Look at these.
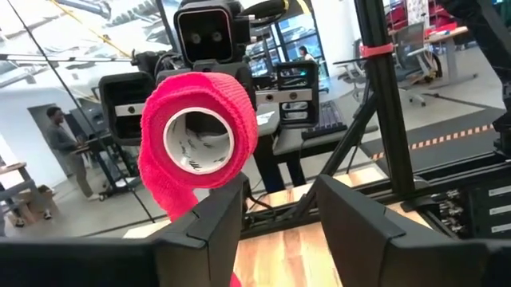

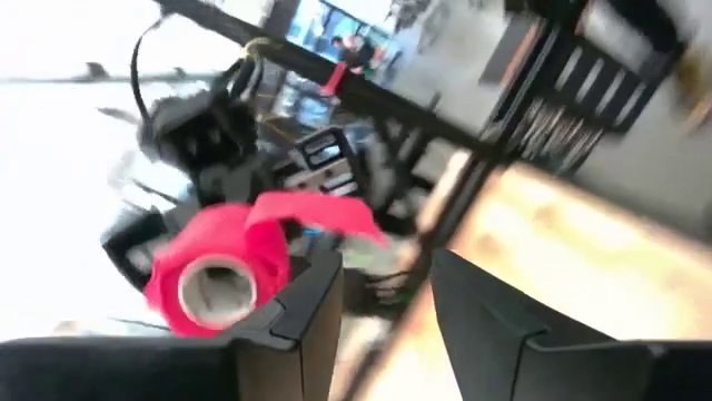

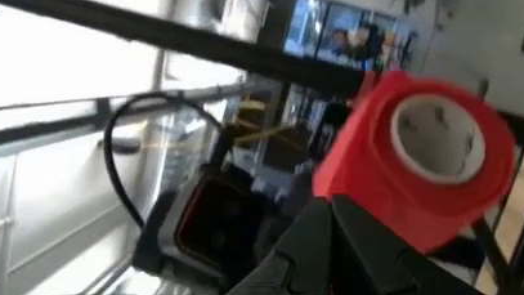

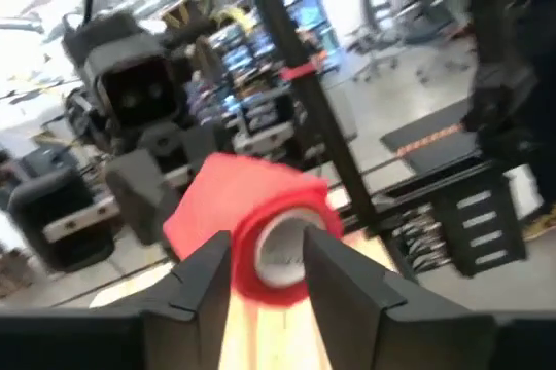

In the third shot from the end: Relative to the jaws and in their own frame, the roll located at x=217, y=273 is 7 cm to the left, 2 cm down and 3 cm forward.
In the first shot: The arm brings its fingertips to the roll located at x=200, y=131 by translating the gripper 4 cm to the left, 2 cm up and 2 cm forward.
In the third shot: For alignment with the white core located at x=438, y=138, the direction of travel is right.
